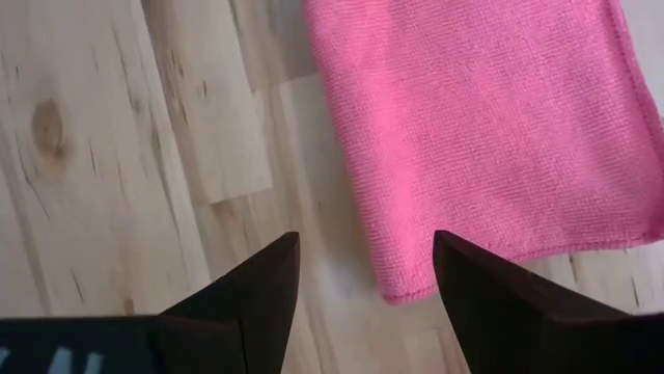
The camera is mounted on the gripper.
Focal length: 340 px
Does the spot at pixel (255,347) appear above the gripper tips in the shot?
No.
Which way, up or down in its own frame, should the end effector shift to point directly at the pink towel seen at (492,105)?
It's up in the gripper's frame.
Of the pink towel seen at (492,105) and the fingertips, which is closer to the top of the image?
The pink towel seen at (492,105) is nearer the top of the image than the fingertips.
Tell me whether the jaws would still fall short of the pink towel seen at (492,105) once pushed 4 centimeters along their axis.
Yes
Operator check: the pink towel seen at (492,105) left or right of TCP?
Should be right.
